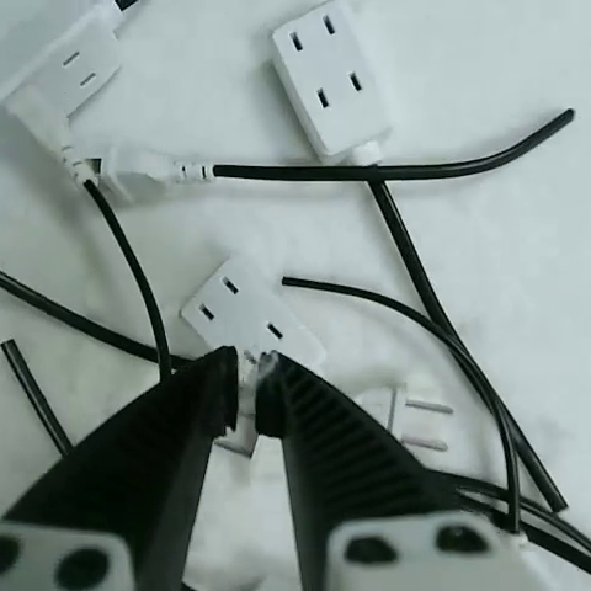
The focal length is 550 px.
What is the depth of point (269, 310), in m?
0.19
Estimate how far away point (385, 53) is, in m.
0.21
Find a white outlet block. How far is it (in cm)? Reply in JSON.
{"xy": [234, 310], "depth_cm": 18.9}
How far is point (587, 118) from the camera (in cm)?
19.5
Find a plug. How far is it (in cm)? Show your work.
Location: (321, 67)
Edge pixels: (293, 104), (373, 74)
Span in the image = √((373 - 293)² + (104 - 74)²) = 85 px
Physical span ≈ 2.9 cm
Distance = focal length · physical span / span in the image = 550 · 2.9 / 85 = 18.8 cm
